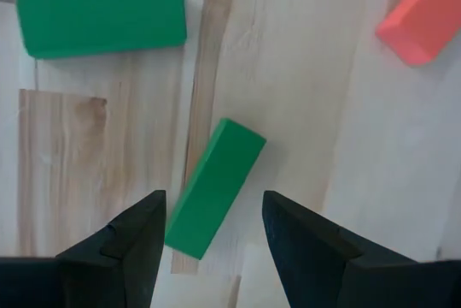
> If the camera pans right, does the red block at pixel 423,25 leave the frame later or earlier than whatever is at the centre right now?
later
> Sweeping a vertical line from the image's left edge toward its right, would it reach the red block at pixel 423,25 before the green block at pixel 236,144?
no
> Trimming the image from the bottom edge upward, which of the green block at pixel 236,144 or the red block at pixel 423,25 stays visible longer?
the red block
